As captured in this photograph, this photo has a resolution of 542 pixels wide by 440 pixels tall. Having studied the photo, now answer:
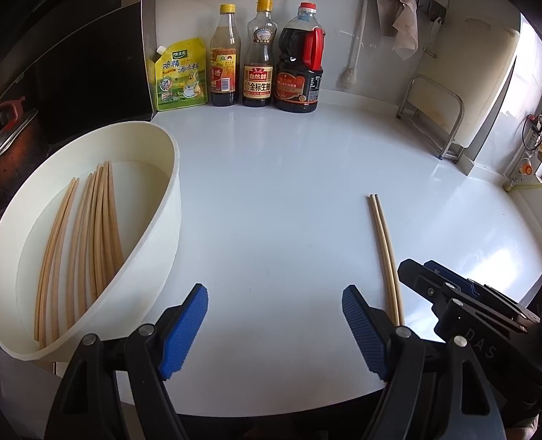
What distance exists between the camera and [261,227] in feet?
0.74

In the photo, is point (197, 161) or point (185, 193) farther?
point (197, 161)

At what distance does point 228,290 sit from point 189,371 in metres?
0.08

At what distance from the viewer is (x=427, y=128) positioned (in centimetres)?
45.9

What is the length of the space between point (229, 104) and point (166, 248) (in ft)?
1.33

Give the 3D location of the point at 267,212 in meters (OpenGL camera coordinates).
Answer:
(-0.004, 0.008, -0.239)

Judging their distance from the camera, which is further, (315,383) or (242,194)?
(242,194)

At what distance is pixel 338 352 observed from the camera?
0.15 m

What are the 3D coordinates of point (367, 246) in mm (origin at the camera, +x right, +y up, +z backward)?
(104, -28, -218)

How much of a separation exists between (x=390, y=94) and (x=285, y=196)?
52.0 centimetres

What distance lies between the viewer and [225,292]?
0.18m

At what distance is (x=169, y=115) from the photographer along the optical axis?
41.0 centimetres

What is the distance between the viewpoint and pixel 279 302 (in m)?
0.17

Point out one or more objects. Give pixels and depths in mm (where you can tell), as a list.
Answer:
- pot (13, 135)
- white tub (169, 220): 143 mm
- metal rack (436, 117): 381 mm
- yellow-green seasoning pouch (180, 78): 396 mm

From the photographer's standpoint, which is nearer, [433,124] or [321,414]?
[321,414]

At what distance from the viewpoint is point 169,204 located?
13.7 centimetres

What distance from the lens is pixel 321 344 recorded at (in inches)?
5.97

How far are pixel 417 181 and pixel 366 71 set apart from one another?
1.143ft
